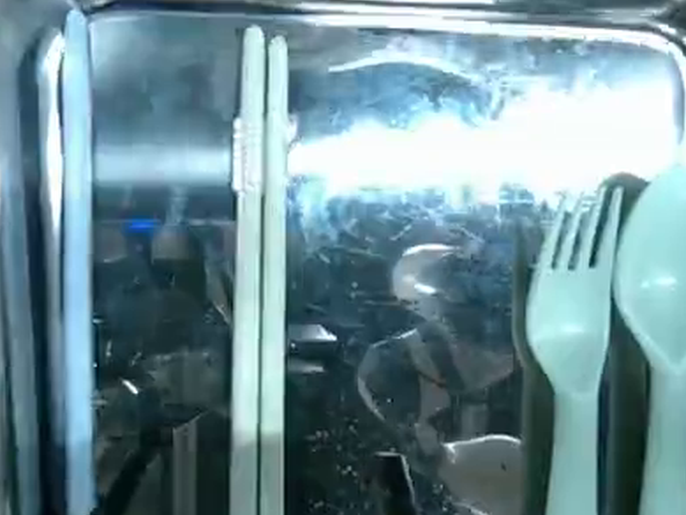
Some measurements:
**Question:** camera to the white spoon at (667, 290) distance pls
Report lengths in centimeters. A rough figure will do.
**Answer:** Looks like 19 cm.

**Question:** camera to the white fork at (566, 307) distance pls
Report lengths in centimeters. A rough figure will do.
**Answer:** Looks like 18 cm.

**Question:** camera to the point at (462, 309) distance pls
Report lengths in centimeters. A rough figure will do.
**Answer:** Looks like 19 cm.

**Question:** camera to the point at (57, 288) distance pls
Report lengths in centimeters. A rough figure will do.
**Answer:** Looks like 17 cm.

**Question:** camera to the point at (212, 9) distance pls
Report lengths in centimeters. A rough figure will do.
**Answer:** Looks like 17 cm.

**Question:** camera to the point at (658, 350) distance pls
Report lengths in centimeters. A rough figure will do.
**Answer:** Looks like 19 cm.

